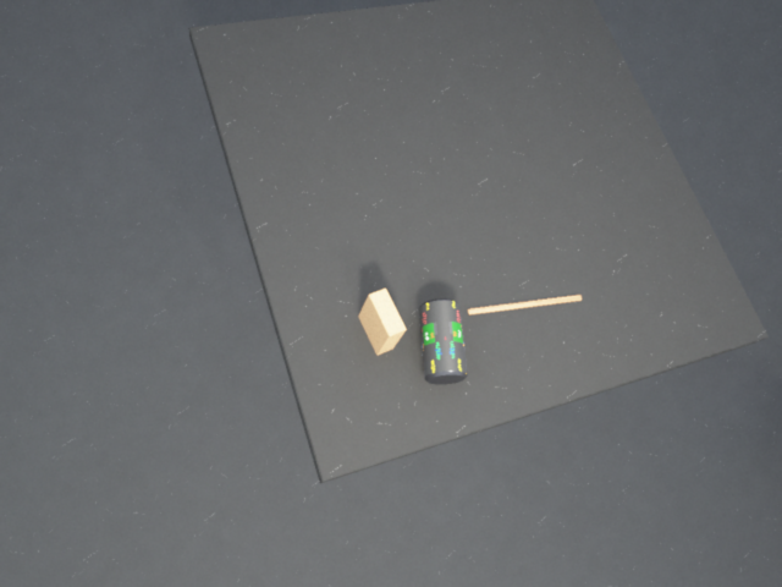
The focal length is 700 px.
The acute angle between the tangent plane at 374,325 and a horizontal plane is 90 deg.
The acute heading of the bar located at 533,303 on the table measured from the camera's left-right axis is 12 deg.
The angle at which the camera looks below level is 65 deg.
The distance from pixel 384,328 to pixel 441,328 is 4 inches.
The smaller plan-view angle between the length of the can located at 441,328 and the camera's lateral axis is 86 deg.
